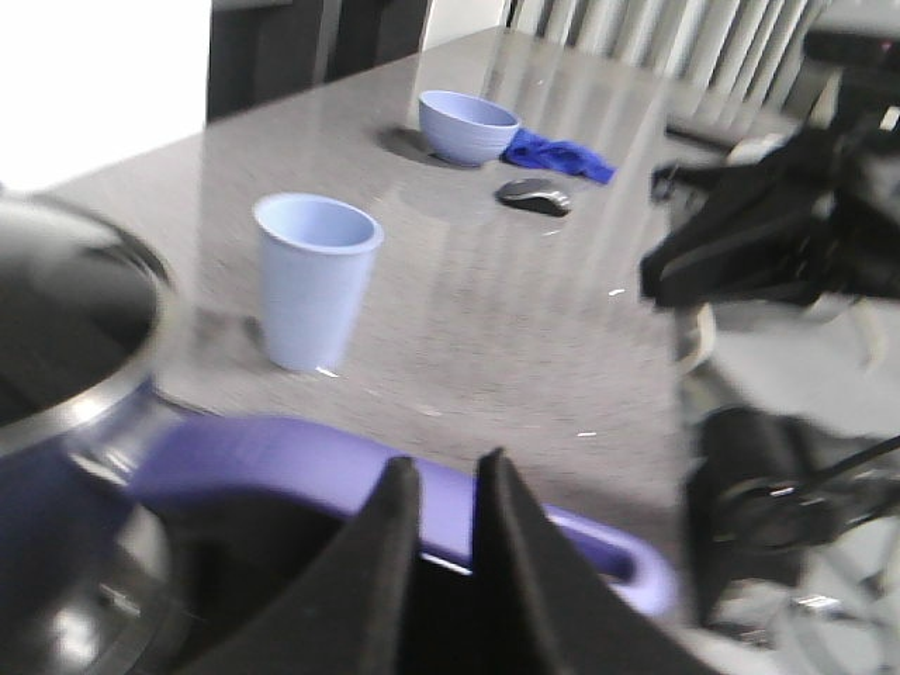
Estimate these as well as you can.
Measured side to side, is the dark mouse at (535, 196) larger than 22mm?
yes
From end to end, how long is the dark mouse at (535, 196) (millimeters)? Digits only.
91
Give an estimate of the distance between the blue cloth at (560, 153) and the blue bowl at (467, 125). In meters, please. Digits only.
0.231
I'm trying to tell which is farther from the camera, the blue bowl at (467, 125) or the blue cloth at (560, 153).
blue cloth
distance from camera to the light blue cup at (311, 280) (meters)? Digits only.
0.460
